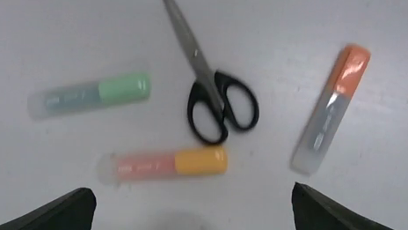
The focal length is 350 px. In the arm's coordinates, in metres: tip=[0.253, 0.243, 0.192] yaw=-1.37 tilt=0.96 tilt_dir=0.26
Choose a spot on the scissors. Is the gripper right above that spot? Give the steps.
Scissors: pixel (203, 84)
Spot straight below the gripper: (218, 184)
Error right in the picture ≈ -0.011 m
Error up in the picture ≈ 0.091 m
Picture right, in the arm's axes = (cos(yaw), sin(yaw)) = (cos(-1.37), sin(-1.37)) = (0.199, -0.980)
Picture up, in the arm's axes = (-sin(yaw), cos(yaw)) = (0.980, 0.199)
Move = error right × picture right + error up × picture up = -0.011 × (0.199, -0.980) + 0.091 × (0.980, 0.199) = (0.087, 0.029) m
Goal = tip + move = (0.253, 0.243) + (0.087, 0.029) = (0.340, 0.272) m
Distance to move = √(0.087² + 0.029²) = 0.092 m
Lined up (within 0.02 m)? 0.092 ≥ 0.02, so no
